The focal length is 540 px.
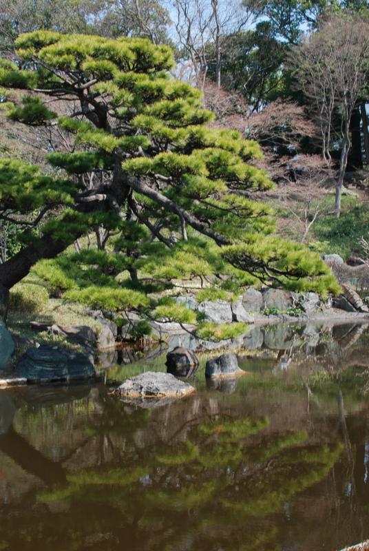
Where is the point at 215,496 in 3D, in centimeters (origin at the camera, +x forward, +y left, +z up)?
(398, -23, -163)

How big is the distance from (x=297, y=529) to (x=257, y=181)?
3555 mm

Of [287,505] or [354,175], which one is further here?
[354,175]

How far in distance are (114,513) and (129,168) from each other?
3.52 m

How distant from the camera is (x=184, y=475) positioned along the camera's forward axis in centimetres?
439

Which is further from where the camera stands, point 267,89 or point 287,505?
point 267,89

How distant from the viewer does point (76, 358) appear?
7.93 meters

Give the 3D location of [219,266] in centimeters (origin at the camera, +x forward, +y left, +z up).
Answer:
(575, -37, 9)

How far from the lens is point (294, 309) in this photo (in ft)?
49.8

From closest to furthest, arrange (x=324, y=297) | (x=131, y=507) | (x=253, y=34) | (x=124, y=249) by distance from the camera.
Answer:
1. (x=131, y=507)
2. (x=324, y=297)
3. (x=124, y=249)
4. (x=253, y=34)

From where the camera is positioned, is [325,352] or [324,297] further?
[325,352]

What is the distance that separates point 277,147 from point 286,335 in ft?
57.3

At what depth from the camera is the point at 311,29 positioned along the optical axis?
24.9 m

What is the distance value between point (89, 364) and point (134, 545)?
15.8 ft

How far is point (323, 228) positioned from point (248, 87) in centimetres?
940

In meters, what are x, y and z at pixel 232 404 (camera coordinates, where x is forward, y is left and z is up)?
(6.43, -0.57, -1.54)

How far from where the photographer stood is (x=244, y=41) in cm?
2559

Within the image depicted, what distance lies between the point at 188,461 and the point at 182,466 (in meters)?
0.14

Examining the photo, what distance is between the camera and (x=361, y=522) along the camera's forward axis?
3.59 metres

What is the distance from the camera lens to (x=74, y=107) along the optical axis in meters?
14.0

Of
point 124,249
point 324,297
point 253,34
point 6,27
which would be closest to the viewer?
point 324,297

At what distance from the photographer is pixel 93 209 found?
726cm

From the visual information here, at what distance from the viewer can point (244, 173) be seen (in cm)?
570
